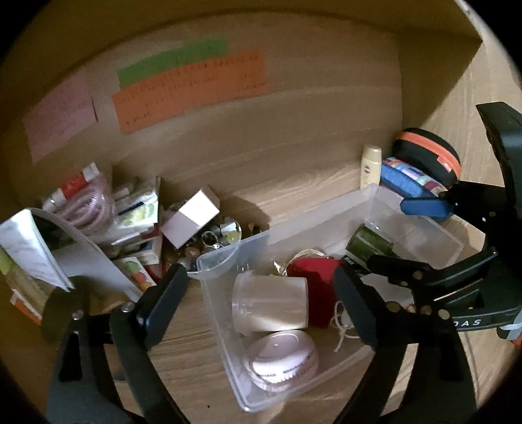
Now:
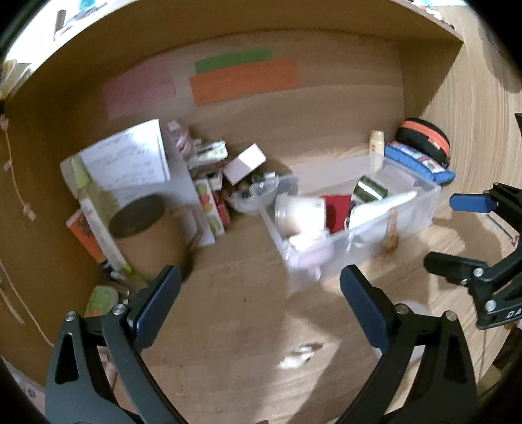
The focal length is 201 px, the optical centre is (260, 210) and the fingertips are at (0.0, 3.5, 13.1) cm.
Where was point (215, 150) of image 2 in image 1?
[144, 206]
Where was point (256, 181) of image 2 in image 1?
[209, 241]
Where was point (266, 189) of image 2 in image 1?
[221, 256]
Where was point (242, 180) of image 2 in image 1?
[190, 239]
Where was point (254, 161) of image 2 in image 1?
[203, 215]
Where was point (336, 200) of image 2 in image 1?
[324, 265]
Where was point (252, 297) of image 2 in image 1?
[218, 403]
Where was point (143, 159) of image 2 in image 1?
[38, 259]
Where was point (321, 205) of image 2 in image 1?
[301, 288]
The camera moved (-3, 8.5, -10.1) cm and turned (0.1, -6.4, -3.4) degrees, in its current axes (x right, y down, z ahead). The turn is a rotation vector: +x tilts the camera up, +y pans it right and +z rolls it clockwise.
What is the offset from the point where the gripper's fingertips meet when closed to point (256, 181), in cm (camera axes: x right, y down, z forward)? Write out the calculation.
In image 1: (209, 241)
Lens distortion: small
With the camera's turn undone = (209, 241) rotated by (-0.1, 6.4, 3.4) degrees = (231, 238)
Shift in y = 238 - 181 = 57 px
Pixels from centre = 238 - 210 = 28 px
Depth = (focal length * move down - pixels from centre * move ahead) / shift = (201 * 8.5 - 28 * (-10.1)) / 57 = (1708.5 - (-282.8)) / 57 = 1991.3 / 57 = 34.9 cm
Right of the camera = (x - centre x) * depth / focal length = (256 - 260) * 34.9 / 201 = -0.7 cm
Down from the camera = (y - centre y) * depth / focal length = (181 - 210) * 34.9 / 201 = -5.0 cm
From the fingertips = (right, down, depth) - fingertips = (-0.7, -5.0, 34.9) - (0.0, 3.5, 13.1) = (-0.7, -8.5, 21.8) cm
Between the fingers? no
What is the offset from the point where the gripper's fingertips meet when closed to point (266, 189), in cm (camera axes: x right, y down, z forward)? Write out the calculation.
In image 1: (221, 256)
Lens distortion: small
With the camera's turn undone = (221, 256) rotated by (-0.1, 6.4, 3.4) degrees = (241, 254)
Shift in y = 254 - 189 = 65 px
Pixels from centre = 254 - 210 = 44 px
Depth = (focal length * move down - pixels from centre * move ahead) / shift = (201 * 8.5 - 44 * (-10.1)) / 65 = (1708.5 - (-444.4)) / 65 = 2152.9 / 65 = 33.1 cm
Right of the camera = (x - centre x) * depth / focal length = (266 - 260) * 33.1 / 201 = 1.0 cm
Down from the camera = (y - centre y) * depth / focal length = (189 - 210) * 33.1 / 201 = -3.5 cm
From the fingertips = (right, down, depth) - fingertips = (1.0, -3.5, 33.1) - (0.0, 3.5, 13.1) = (1.0, -7.0, 20.0) cm
Between the fingers? no
